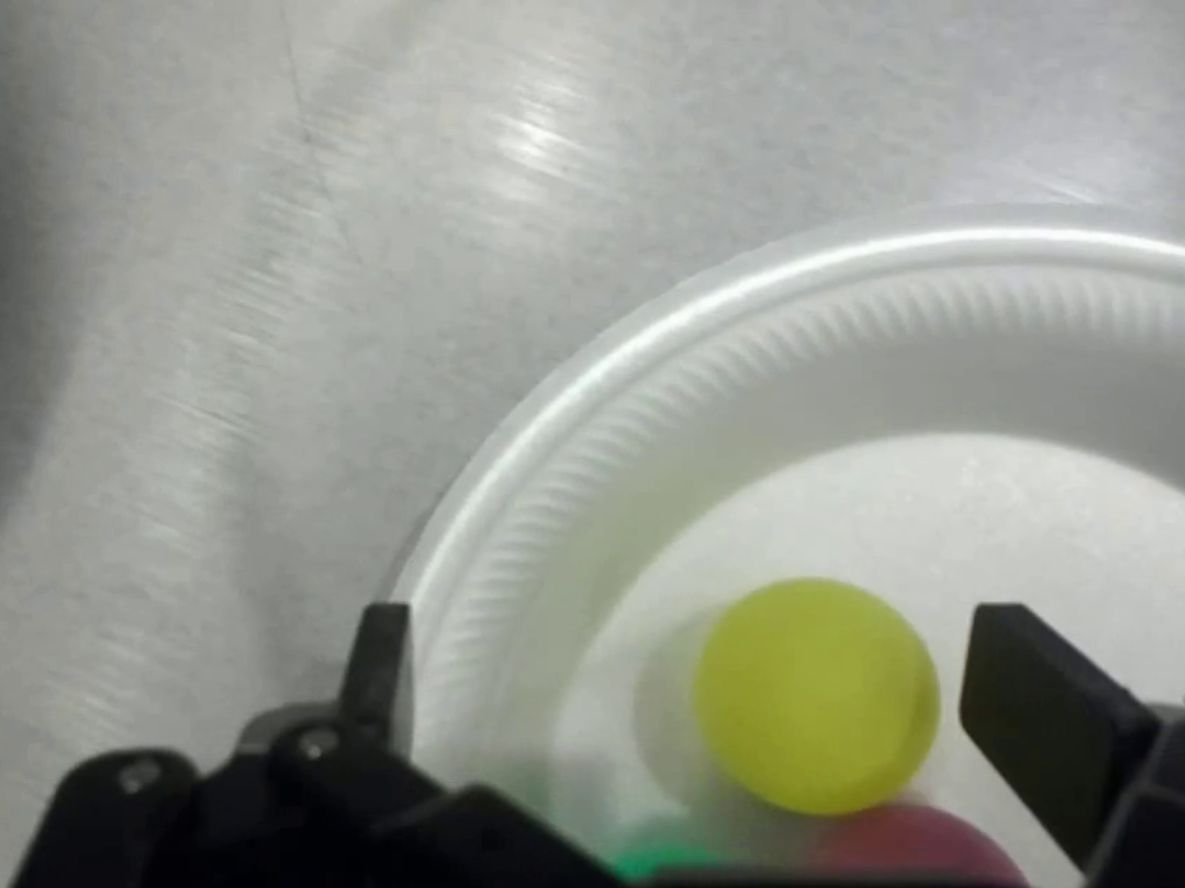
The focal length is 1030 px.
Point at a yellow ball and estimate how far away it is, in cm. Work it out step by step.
Location: (813, 683)
Edge pixels: (704, 648), (929, 744)
Size in the image = √((929 − 704)² + (744 − 648)²) = 245 px
Physical size ≈ 3.8 cm
Distance from the camera = focal length × physical size / size in the image = 1030 × 3.8 / 245 = 16.0 cm
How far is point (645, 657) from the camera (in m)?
0.196
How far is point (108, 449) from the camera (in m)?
0.216
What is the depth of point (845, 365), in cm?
18.4
